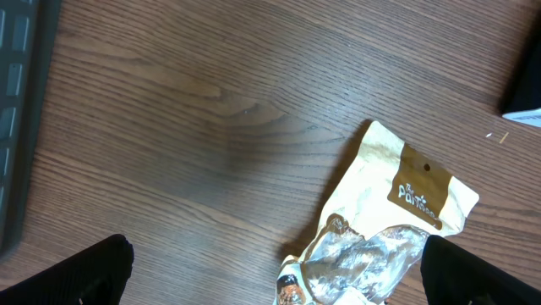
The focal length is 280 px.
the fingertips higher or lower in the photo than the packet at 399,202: lower
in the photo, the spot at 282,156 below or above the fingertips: above
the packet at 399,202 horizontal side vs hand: right
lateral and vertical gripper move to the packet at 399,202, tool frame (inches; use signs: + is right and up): 4.9, -3.4
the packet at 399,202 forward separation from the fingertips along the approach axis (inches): 5.8
